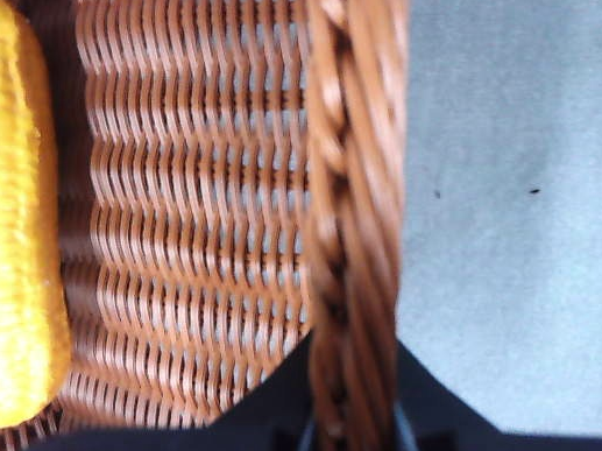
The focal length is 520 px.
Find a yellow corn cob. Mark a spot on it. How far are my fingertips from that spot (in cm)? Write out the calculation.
Where the fingertips would meet: pixel (355, 329), depth ~ 13.4 cm
Yellow corn cob: pixel (15, 218), depth ~ 18.7 cm
Ahead = object depth - fingertip depth = 18.7 - 13.4 = 5.3 cm
Right of the fingertips ~ -12.0 cm
Down from the fingertips ~ -2.9 cm
Distance = sqrt(ahead**2 + right**2 + down**2) = sqrt(5.3**2 + (-12.0)**2 + (-2.9)**2) = 13.4 cm
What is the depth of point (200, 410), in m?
0.185
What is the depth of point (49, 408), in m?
0.216
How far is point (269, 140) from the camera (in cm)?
17.1
